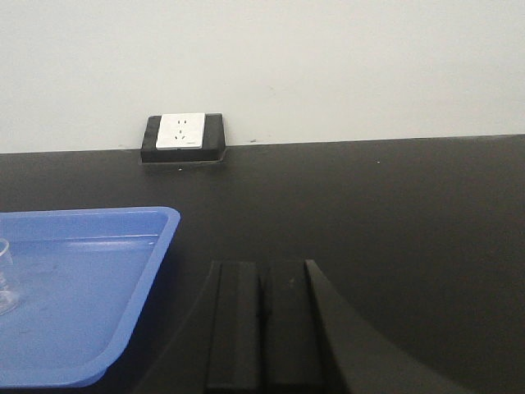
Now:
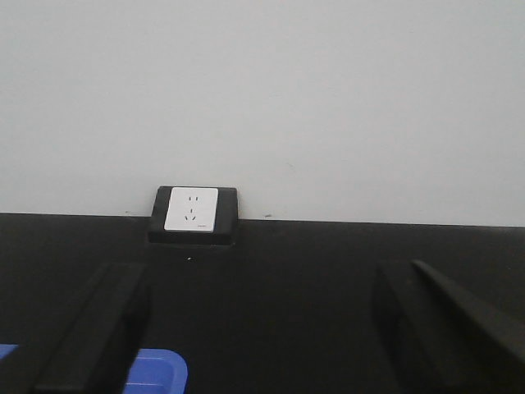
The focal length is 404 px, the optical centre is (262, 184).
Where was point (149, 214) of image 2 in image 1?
[141, 143]
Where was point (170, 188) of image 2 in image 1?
[160, 116]
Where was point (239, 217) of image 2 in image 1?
[227, 143]
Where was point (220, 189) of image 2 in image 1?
[206, 114]
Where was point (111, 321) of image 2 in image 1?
on the gripper
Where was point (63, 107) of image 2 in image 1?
[58, 41]
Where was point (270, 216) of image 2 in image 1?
[255, 141]
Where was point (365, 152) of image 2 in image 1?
[339, 71]
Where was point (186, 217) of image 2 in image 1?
[176, 137]
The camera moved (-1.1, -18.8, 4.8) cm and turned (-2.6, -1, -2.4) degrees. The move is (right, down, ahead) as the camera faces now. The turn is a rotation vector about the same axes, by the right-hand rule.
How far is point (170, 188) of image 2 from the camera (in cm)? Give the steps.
Match in image 1: (160, 116)
Lens distortion: small
Without the rotation = (160, 116) rotated by (2.6, 1, 2.4) degrees = (170, 93)
Shift in y = 93 − 188 = -95 px
Pixels from centre = 93 − 184 = -91 px
Depth = (focal length × move down − pixels from centre × move ahead) / shift = (404 × (-18.8) − (-91) × 4.8) / (-95) = (-7595.2 − (-436.8)) / (-95) = -7158.4 / (-95) = 75.4 cm
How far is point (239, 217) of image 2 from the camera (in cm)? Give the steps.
Match in image 1: (227, 143)
Lens distortion: small
Without the rotation = (227, 143) rotated by (2.6, 1, 2.4) degrees = (236, 123)
Shift in y = 123 − 217 = -94 px
Pixels from centre = 123 − 184 = -61 px
Depth = (focal length × move down − pixels from centre × move ahead) / shift = (404 × (-18.8) − (-61) × 4.8) / (-94) = (-7595.2 − (-292.8)) / (-94) = -7302.4 / (-94) = 77.7 cm
